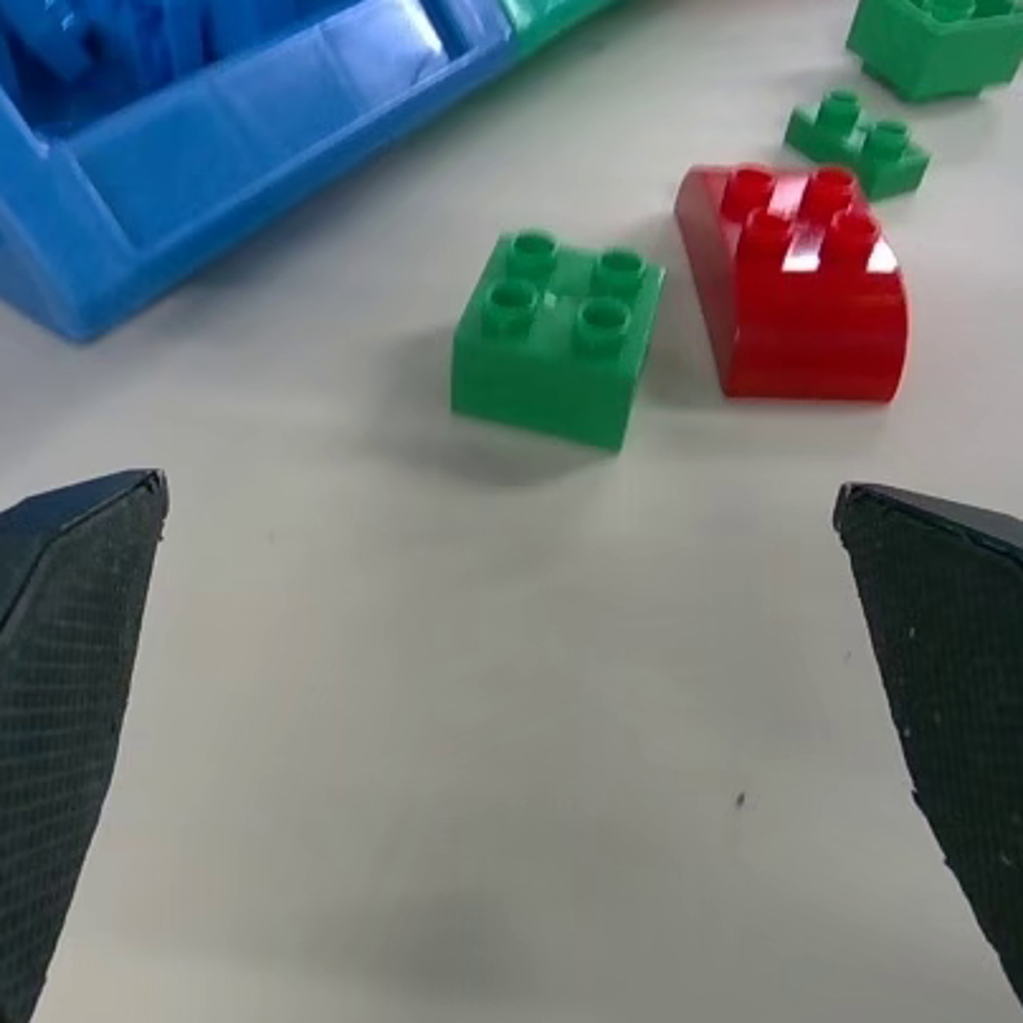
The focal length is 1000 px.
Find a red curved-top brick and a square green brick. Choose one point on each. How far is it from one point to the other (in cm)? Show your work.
Red curved-top brick: at (796, 282), depth ≈ 17.6 cm
Square green brick: at (560, 335), depth ≈ 16.6 cm
Gap across the image ≈ 4.4 cm
Depth gap = 17.6 - 16.6 = 1.0 cm
Total distance = sqrt(gap across the image^2 + depth gap^2) = sqrt(4.4^2 + 1.0^2) = 4.5 cm
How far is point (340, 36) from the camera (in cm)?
18.4
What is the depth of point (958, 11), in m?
0.253
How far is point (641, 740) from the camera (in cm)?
13.1
